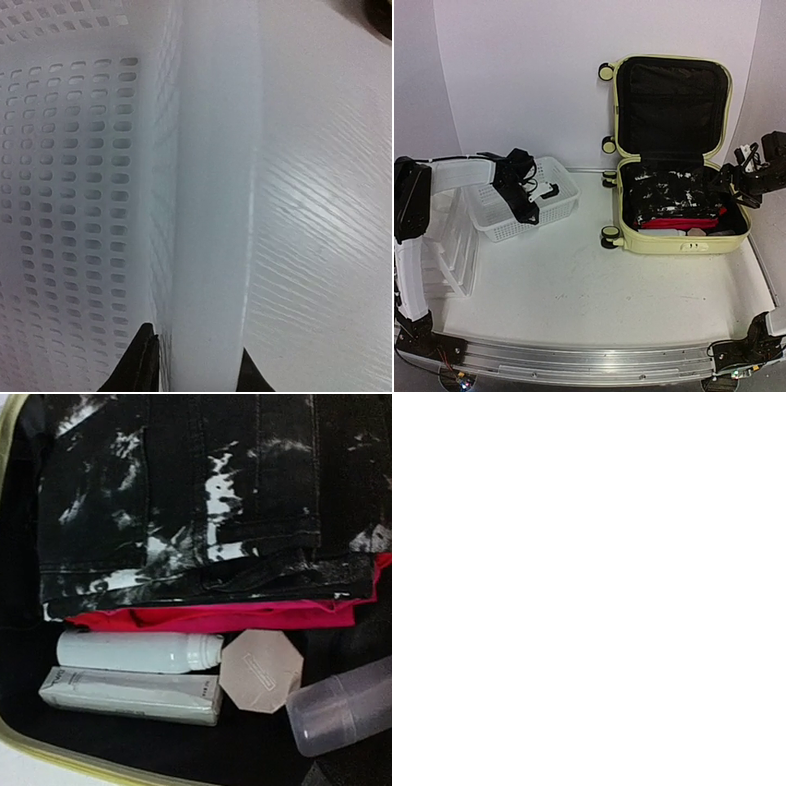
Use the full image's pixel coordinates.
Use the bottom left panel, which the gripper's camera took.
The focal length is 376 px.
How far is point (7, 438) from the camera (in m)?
0.348
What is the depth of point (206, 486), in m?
0.243
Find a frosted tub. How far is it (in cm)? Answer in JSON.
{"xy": [358, 701], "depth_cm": 20.9}
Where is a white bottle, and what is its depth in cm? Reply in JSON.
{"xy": [140, 651], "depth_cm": 31.4}
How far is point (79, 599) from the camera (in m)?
0.290
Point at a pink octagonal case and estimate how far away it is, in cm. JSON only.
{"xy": [260, 668], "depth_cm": 26.9}
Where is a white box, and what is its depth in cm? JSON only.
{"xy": [129, 696], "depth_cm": 30.0}
